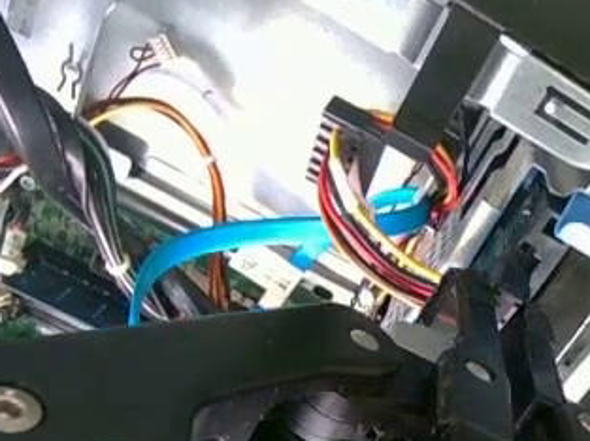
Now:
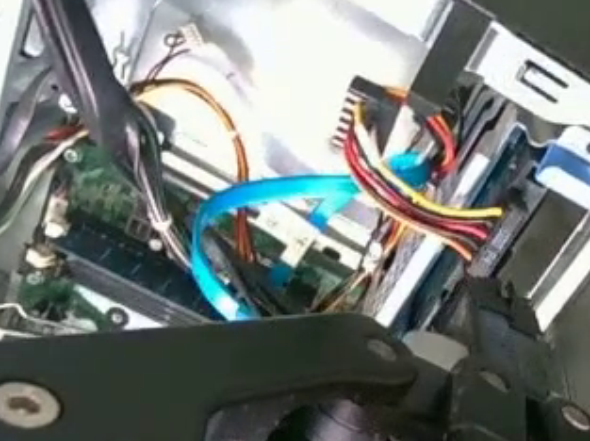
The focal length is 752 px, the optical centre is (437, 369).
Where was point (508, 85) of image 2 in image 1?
[521, 118]
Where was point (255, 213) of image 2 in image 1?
[229, 256]
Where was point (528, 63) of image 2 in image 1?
[550, 90]
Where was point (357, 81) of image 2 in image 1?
[335, 104]
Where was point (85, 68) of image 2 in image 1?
[2, 91]
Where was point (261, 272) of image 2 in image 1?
hidden
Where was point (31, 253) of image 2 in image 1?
out of view
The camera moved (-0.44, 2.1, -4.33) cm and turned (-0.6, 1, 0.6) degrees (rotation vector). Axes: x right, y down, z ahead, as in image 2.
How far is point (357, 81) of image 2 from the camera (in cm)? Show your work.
Match in image 1: (335, 104)
Lens distortion: small
Corrected for the turn = (335, 104) rotated by (0.6, -1, -0.6) degrees = (318, 96)
Parallax in x = 318 - 357 = -39 px
Pixels from centre = 318 - 437 = -119 px
Depth = (focal length * move right - pixels from centre * move ahead) / parallax = (752 * (-0.44) - (-119) * (-4.33)) / (-39) = (-330.88 - 515.27) / (-39) = -846.15 / (-39) = 21.7 cm
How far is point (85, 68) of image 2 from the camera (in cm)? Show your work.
Match in image 1: (2, 91)
Lens distortion: too large to triangulate
Depth: about 21.7 cm
